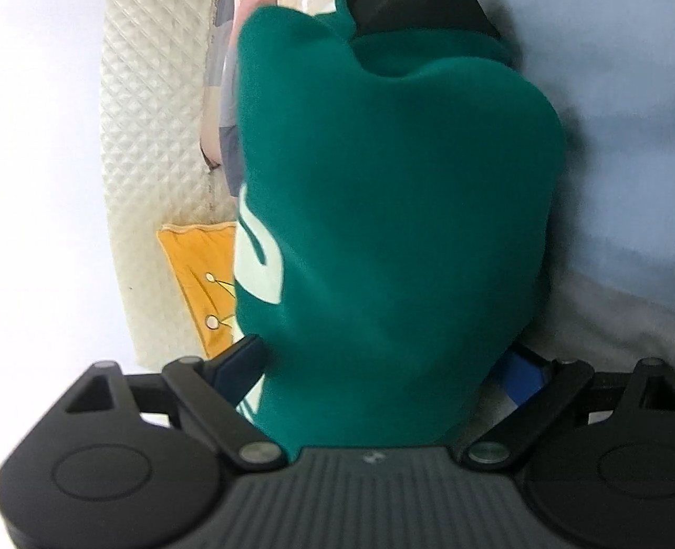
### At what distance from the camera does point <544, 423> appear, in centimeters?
roughly 6.1 centimeters

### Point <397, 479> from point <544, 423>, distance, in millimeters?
roughly 31 millimeters

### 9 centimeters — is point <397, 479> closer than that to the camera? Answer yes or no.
yes

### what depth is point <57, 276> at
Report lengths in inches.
roughly 46.2 inches

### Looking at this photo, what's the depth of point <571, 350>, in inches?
roughly 4.6 inches

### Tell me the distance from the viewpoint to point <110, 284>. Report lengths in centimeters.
roughly 124.2 centimeters

